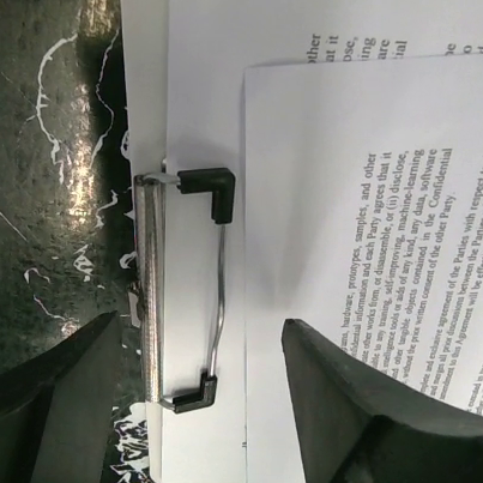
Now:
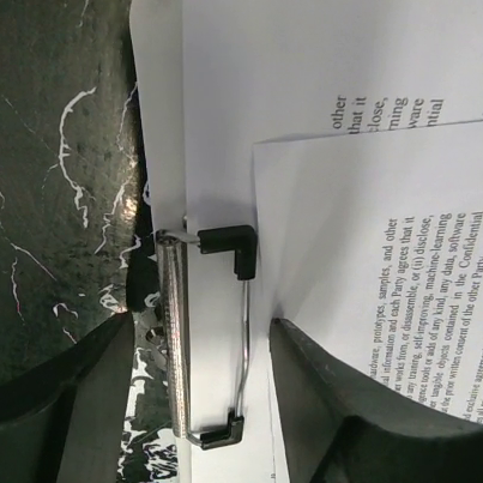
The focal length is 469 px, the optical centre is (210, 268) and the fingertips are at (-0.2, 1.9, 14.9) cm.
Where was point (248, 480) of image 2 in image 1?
[220, 450]
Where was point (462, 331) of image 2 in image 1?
[428, 274]
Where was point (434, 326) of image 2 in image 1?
[404, 269]
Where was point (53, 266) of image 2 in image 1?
[26, 227]
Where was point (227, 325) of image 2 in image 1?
[202, 275]
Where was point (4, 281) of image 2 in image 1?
out of view
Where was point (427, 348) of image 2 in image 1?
[397, 292]
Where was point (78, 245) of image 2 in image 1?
[53, 203]
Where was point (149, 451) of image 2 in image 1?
[120, 429]
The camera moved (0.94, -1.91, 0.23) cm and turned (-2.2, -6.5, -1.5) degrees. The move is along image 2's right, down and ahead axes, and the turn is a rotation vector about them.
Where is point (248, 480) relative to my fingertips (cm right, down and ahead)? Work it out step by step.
In image 1: (220, 450)
Lens distortion: small
Without the rotation = (220, 450) rotated by (2.2, 6.5, 1.5) degrees = (269, 432)
Shift in y = 432 - 480 = -48 px
Pixels from centre = 432 - 268 = 164 px
Depth = (focal length * move down - pixels from centre * move ahead) / shift = (469 * (-1.91) - 164 * 0.23) / (-48) = (-895.79 - 37.72) / (-48) = -933.51 / (-48) = 19.4 cm
Right of the camera = (x - centre x) * depth / focal length = (248 - 210) * 19.4 / 469 = 1.6 cm
Down from the camera = (y - centre y) * depth / focal length = (480 - 268) * 19.4 / 469 = 8.8 cm
Offset = (right, down, depth) - fingertips = (1.6, 8.8, 19.4) - (-0.2, 1.9, 14.9) = (1.8, 6.9, 4.5) cm
Between the fingers? no
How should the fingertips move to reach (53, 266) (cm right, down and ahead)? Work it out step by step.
In image 1: (26, 227)
Lens distortion: small
Without the rotation = (26, 227) rotated by (2.2, 6.5, 1.5) degrees = (86, 207)
Shift in y = 207 - 266 = -59 px
Pixels from centre = 207 - 268 = -61 px
Depth = (focal length * move down - pixels from centre * move ahead) / shift = (469 * (-1.91) - (-61) * 0.23) / (-59) = (-895.79 - (-14.03)) / (-59) = -881.76 / (-59) = 14.9 cm
Right of the camera = (x - centre x) * depth / focal length = (53 - 210) * 14.9 / 469 = -5.0 cm
Down from the camera = (y - centre y) * depth / focal length = (266 - 268) * 14.9 / 469 = -0.1 cm
Offset = (right, down, depth) - fingertips = (-5.0, -0.1, 14.9) - (-0.2, 1.9, 14.9) = (-4.8, -2.0, 0.0) cm
Between the fingers? maybe
